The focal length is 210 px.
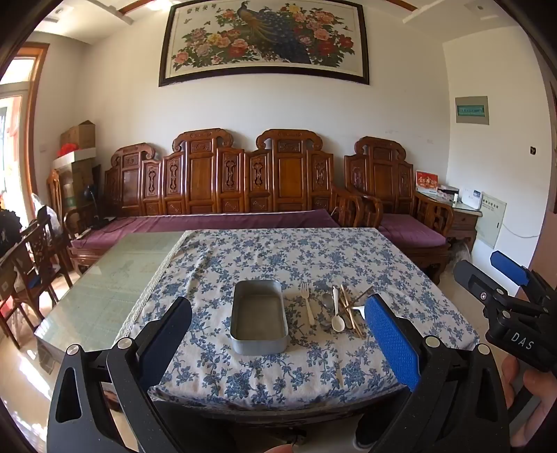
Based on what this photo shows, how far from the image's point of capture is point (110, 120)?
4.447ft

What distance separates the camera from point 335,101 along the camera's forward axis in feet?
4.813

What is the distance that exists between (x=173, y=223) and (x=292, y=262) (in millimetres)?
1062

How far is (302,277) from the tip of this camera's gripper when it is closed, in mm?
562

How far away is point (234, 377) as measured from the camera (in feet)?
1.160

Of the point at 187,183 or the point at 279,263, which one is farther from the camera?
the point at 187,183

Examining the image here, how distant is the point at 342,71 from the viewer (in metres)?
1.337

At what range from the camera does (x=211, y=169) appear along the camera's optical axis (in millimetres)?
1575

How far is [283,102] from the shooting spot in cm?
147.1

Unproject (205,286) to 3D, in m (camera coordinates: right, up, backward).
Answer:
(-0.225, -0.154, -0.623)

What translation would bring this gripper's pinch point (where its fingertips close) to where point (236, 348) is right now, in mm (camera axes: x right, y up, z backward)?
(-88, -198, -271)

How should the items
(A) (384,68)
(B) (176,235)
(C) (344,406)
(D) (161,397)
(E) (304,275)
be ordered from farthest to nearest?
(A) (384,68) → (B) (176,235) → (E) (304,275) → (C) (344,406) → (D) (161,397)

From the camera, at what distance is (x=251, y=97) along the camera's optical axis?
1440mm

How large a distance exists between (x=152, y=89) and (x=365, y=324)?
7.178 feet

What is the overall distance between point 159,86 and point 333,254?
6.308 ft

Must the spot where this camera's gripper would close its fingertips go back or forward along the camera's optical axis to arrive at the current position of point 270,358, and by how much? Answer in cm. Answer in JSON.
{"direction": "forward", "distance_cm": 27.3}

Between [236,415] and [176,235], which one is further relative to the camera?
[176,235]

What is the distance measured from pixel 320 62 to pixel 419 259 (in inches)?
66.77

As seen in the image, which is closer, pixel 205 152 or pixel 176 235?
pixel 176 235

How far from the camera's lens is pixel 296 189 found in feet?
5.370

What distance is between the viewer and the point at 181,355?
15.23 inches

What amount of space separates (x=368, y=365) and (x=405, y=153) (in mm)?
1863

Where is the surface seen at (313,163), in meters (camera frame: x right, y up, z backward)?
(0.278, 0.575, -1.603)

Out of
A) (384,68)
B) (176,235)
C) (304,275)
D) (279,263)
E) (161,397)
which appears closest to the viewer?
(161,397)

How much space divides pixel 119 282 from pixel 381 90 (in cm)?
222.4

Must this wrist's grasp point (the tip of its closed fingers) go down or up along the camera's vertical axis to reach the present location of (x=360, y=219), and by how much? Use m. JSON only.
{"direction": "up", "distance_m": 0.136}

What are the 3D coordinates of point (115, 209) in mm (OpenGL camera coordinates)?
(-1520, 261, -1566)
